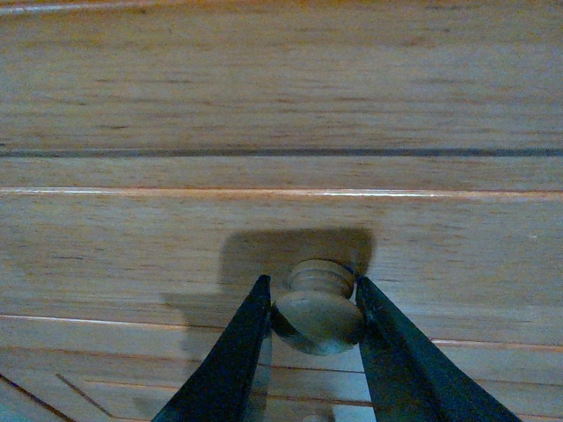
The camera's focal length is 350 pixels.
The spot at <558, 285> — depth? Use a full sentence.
The spot at <558, 285> is at a depth of 9.6 centimeters.
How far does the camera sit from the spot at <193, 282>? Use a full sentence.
Looking through the camera, the spot at <193, 282> is about 11.2 centimeters away.
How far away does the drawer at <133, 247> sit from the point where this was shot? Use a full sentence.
The camera is separated from the drawer at <133, 247> by 10.2 centimeters.
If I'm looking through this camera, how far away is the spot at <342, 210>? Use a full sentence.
Relative to the camera, the spot at <342, 210> sits at a depth of 8.4 centimeters.
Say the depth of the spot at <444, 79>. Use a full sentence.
Along the camera's viewing axis, the spot at <444, 79> is 6.1 centimeters out.
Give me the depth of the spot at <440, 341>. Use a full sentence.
Relative to the camera, the spot at <440, 341> sits at a depth of 12.5 centimeters.
